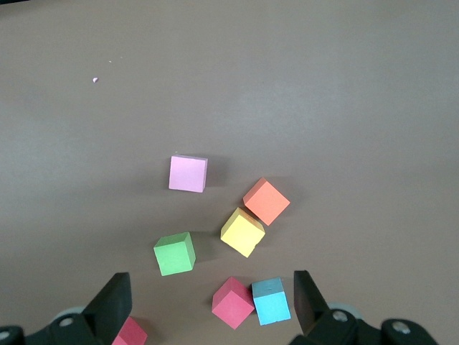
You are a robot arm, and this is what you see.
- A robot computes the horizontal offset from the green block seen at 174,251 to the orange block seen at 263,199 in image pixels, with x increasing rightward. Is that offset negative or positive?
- Positive.
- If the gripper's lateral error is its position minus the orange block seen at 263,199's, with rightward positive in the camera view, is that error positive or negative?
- Negative.
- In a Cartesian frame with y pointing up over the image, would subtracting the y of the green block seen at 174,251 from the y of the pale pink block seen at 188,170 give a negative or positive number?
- Positive.
